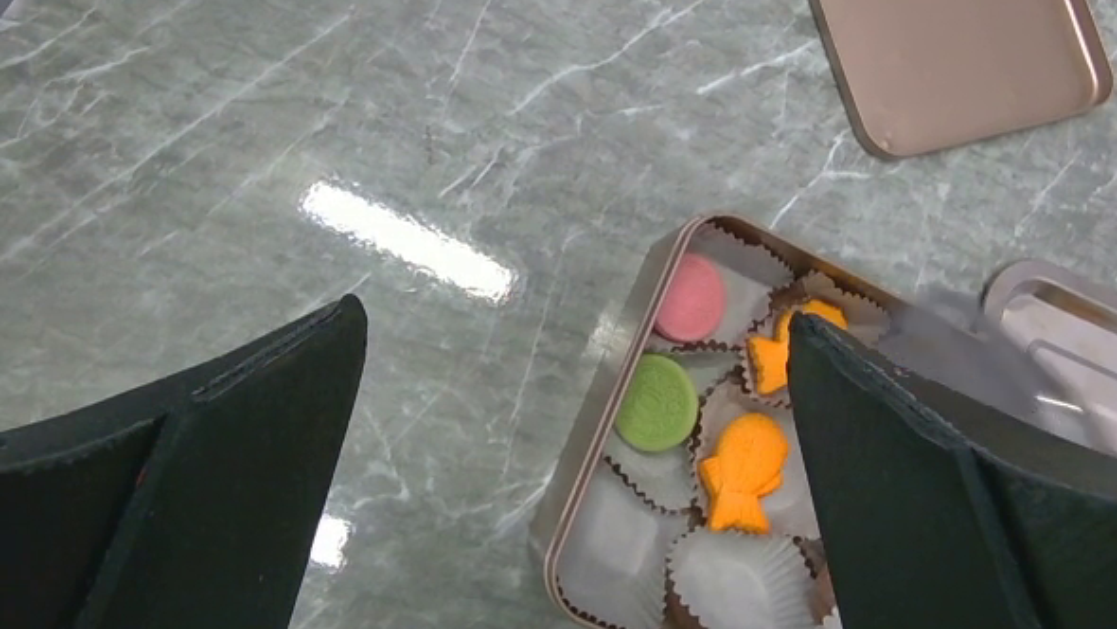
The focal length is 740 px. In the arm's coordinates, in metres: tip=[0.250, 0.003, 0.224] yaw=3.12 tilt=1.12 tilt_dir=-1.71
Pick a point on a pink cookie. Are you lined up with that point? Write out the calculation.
Pink cookie: at (691, 307)
Going straight down, the gripper lands at: (481, 367)
Error right in the image: about 0.099 m
Error up in the image: about 0.030 m
Image right, in the arm's axes = (cos(yaw), sin(yaw)) = (cos(3.12), sin(3.12)) = (-1.000, 0.022)
Image up, in the arm's axes = (-sin(yaw), cos(yaw)) = (-0.022, -1.000)
Move = error right * image right + error up * image up = 0.099 * (-1.000, 0.022) + 0.030 * (-0.022, -1.000) = (-0.100, -0.028) m
Goal = tip + move = (0.250, 0.003) + (-0.100, -0.028) = (0.150, -0.025) m
Distance to move = sqrt((-0.100)^2 + (-0.028)^2) = 0.104 m
Lined up (within 0.02 m)? 0.104 >= 0.02, so no
